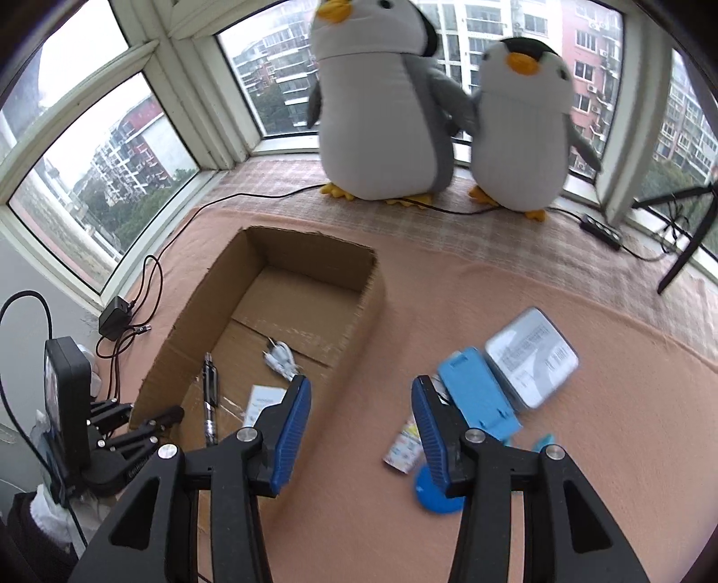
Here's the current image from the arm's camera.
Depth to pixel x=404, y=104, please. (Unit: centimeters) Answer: 22 cm
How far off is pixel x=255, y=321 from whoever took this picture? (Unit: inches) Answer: 11 in
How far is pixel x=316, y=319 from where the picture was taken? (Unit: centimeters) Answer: 27 cm
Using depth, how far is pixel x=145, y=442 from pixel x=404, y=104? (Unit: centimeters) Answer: 40 cm
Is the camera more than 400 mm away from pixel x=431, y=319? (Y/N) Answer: N
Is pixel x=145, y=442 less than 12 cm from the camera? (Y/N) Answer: N
